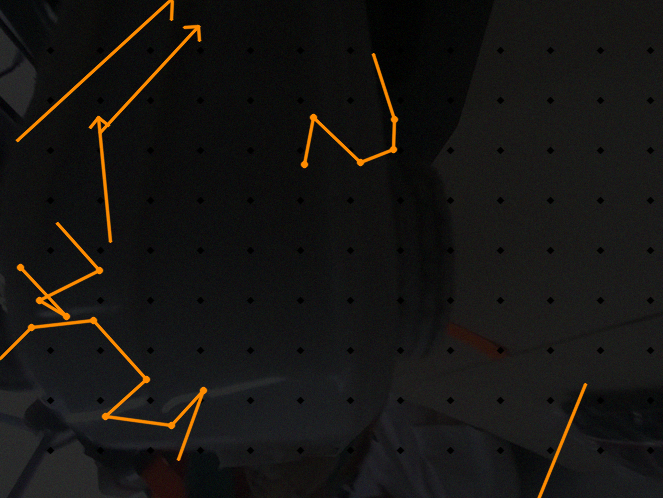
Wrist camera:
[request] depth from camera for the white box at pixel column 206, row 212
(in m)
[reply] Somewhere near 0.054 metres.
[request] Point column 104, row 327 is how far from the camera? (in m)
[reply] 0.054 metres.
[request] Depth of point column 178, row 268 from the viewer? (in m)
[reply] Close to 0.054 metres.
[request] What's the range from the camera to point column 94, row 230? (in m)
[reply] Its depth is about 0.054 metres.
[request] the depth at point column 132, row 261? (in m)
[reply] Roughly 0.054 metres from the viewpoint.
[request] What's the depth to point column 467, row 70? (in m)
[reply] Approximately 0.061 metres.
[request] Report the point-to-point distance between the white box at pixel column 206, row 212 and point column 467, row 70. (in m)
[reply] Roughly 0.040 metres.
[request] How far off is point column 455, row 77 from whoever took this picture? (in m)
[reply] Looks like 0.062 metres.
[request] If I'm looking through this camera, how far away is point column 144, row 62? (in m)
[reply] 0.058 metres from the camera.
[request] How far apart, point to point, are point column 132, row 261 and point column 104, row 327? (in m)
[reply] Around 0.009 metres.
